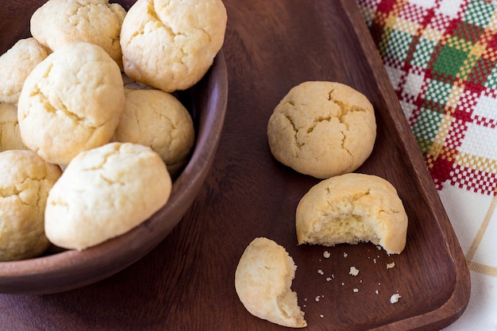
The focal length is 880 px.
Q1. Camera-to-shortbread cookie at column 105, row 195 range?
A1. 31.0 centimetres

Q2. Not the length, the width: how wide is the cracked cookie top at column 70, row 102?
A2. 4.6 centimetres

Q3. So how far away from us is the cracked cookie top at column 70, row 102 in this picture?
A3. 32.8 centimetres

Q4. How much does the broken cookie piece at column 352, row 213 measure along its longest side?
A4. 4.8 centimetres

